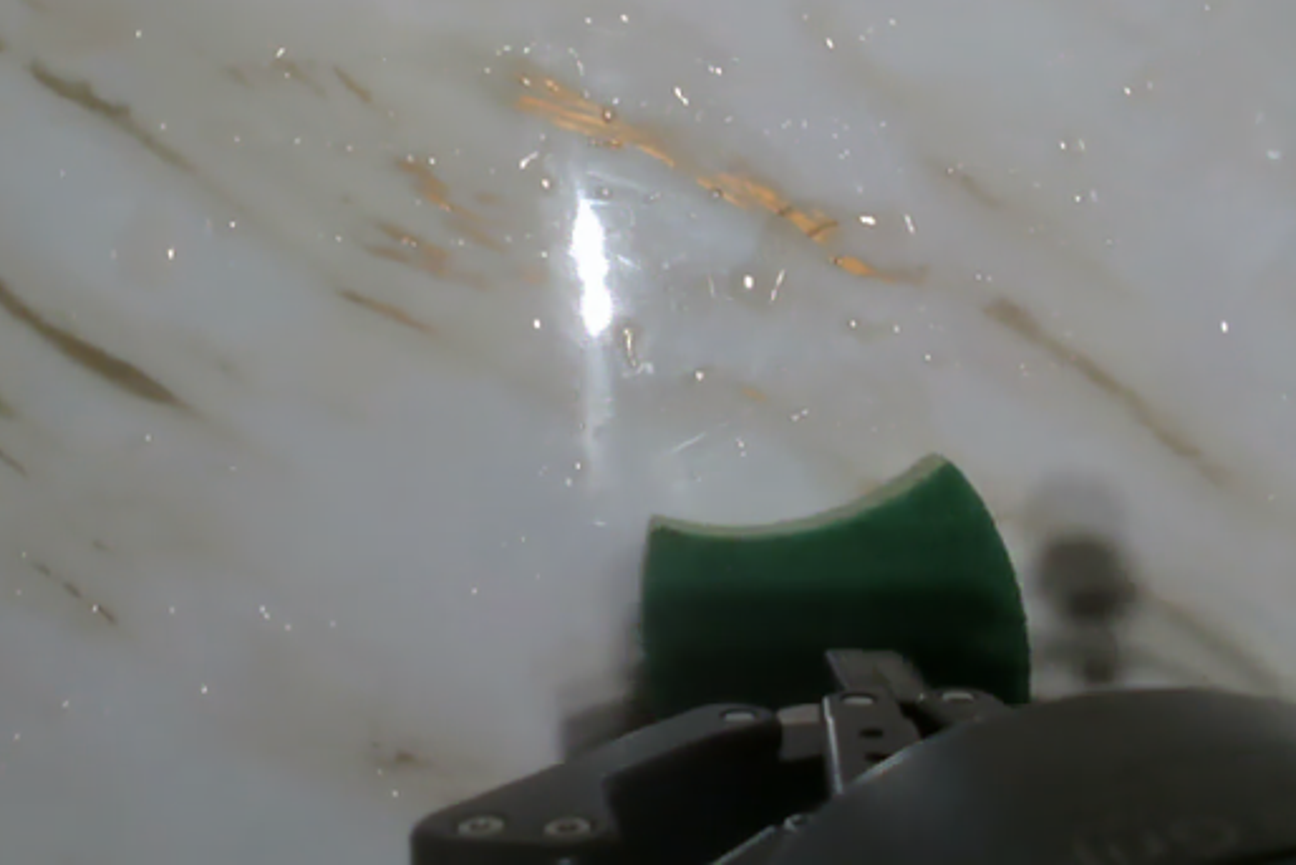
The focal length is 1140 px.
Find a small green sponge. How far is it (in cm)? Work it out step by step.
Position in the image: (876, 576)
Endpoints: (645, 591), (1015, 578)
Size in pixels = sqrt((1015 - 645)^2 + (591 - 578)^2) = 370 px
Actual size: about 9.7 cm
Depth = focal length * actual size / size in pixels = 1140 * 9.7 / 370 = 29.9 cm
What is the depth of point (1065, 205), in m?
0.329
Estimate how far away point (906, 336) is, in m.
0.327
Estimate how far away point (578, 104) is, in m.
0.325
